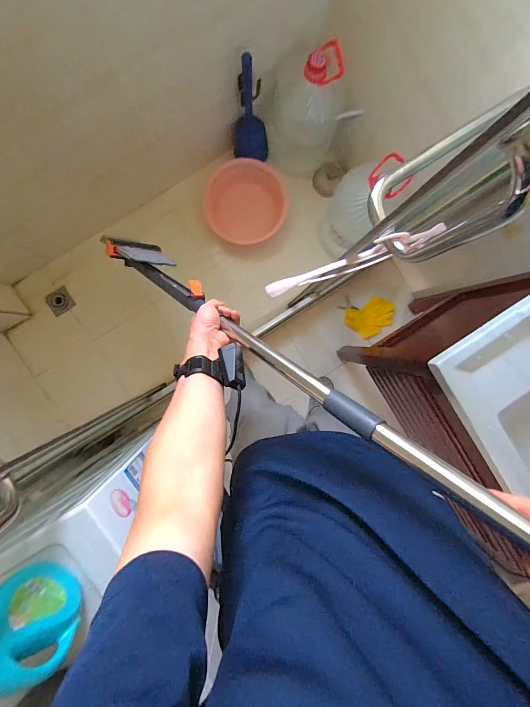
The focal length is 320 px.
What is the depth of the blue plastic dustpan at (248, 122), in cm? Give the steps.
Opposite edges: (249, 52), (249, 158)
Actual size ~ 37.7 cm
Apparent size = 158 - 52 = 106 px
Depth = focal length * actual size / apparent size = 320 * 37.7 / 106 = 113.8 cm
